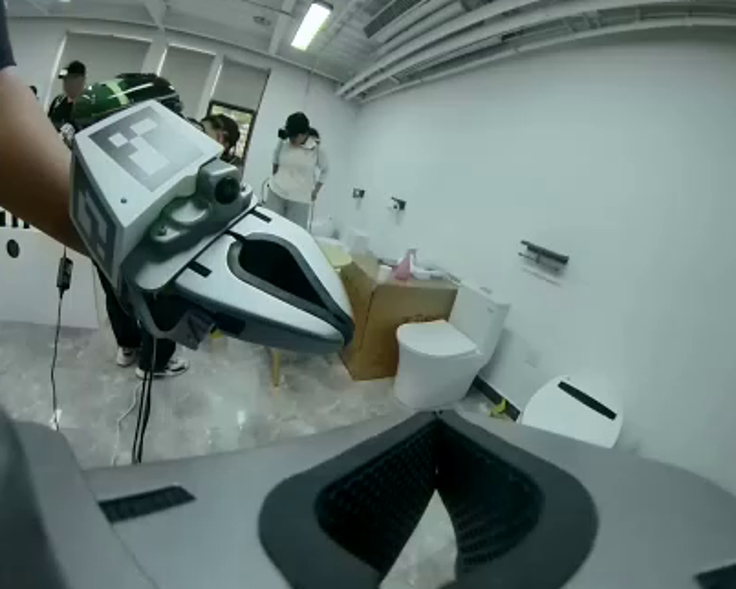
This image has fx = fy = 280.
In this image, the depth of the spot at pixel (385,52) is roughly 8 ft.
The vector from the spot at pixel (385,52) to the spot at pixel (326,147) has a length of 7 ft.
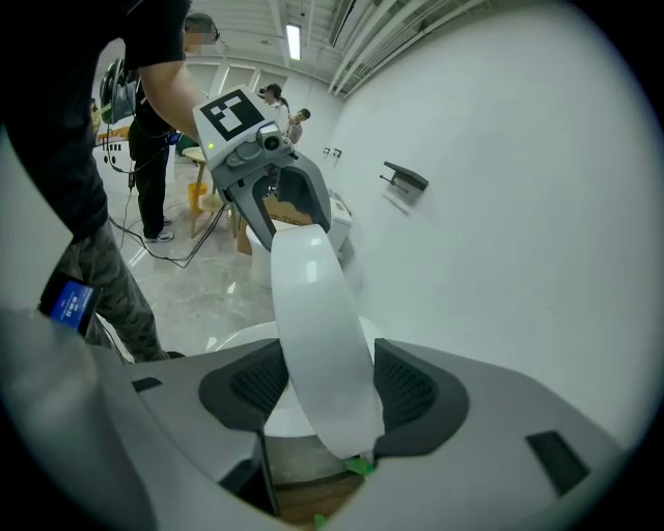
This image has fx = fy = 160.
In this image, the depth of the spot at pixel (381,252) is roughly 3 ft.
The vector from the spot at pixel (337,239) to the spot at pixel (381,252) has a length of 1 ft.
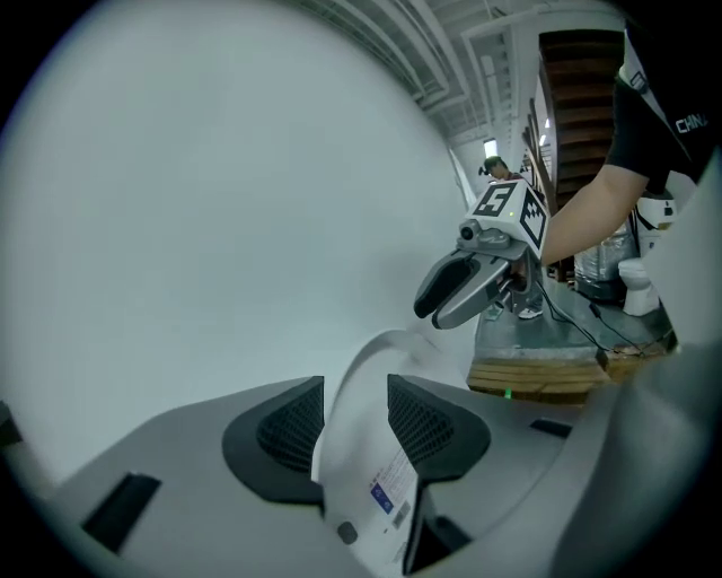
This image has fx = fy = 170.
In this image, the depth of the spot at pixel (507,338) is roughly 4 ft.
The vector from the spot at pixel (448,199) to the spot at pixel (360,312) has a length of 4 ft.
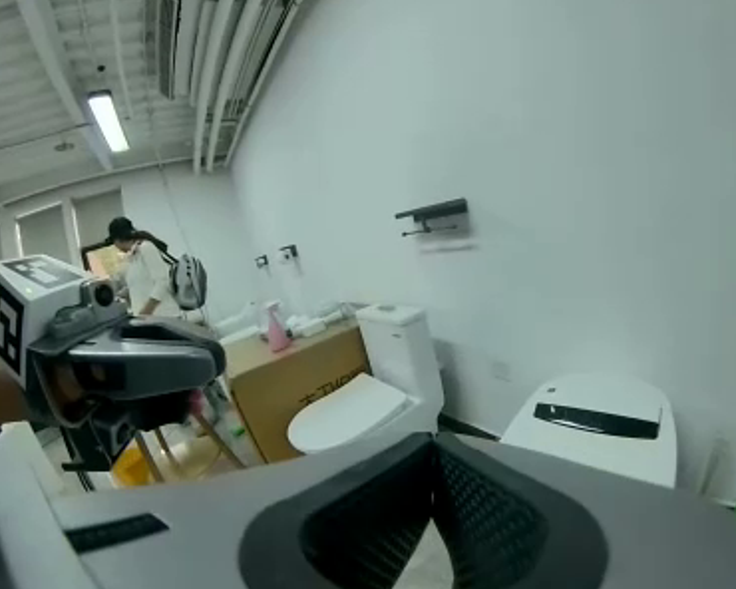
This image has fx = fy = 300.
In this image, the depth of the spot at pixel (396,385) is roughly 4 ft.
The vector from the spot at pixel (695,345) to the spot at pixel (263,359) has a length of 5 ft.
